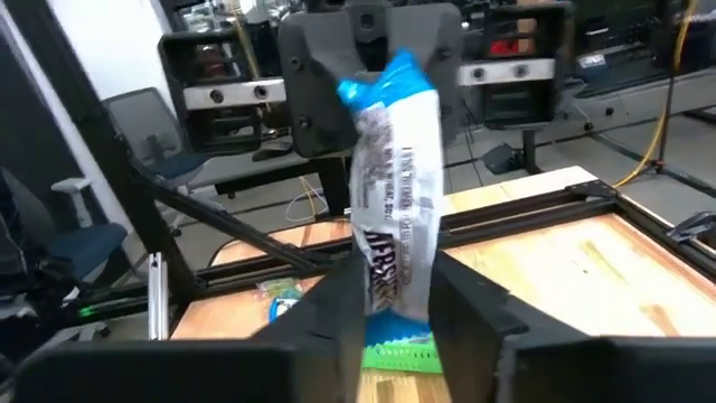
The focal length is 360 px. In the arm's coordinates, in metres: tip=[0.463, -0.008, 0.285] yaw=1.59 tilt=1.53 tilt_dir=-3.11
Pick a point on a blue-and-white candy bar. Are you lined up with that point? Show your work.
Blue-and-white candy bar: at (391, 213)
Where the gripper would land, going straight down: (400, 262)
Error right in the picture ≈ 0.000 m
Error up in the picture ≈ -0.004 m
Picture right, in the arm's axes = (cos(yaw), sin(yaw)) = (cos(1.59), sin(1.59)) = (-0.019, 1.000)
Picture up, in the arm's axes = (-sin(yaw), cos(yaw)) = (-1.000, -0.019)
Move = error right · picture right + error up · picture up = 0.000 · (-0.019, 1.000) + (-0.004) · (-1.000, -0.019) = (0.004, 0.000) m
New position = tip + move = (0.463, -0.008) + (0.004, 0.000) = (0.467, -0.008) m
Length of the move = √(0.004² + 0.000²) = 0.004 m
Lined up (within 0.02 m)? 0.004 < 0.02, so yes
